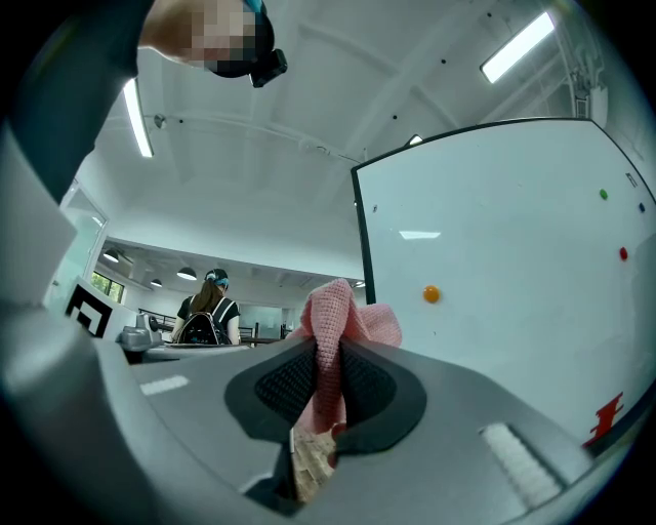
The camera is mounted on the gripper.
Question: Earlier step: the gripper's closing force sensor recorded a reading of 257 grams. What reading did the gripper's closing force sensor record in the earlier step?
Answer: The sensor recorded a reading of 257 grams.

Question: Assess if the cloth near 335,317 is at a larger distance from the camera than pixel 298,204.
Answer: no

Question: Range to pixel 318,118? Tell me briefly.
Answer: I'd estimate 1.69 metres.

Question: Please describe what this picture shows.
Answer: A gripper holds a piece of fabric in front of a whiteboard in a bright indoor room, with people nearby.

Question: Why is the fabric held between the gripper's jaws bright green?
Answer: It is pink, not green.

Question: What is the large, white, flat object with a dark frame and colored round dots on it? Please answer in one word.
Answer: Whiteboard

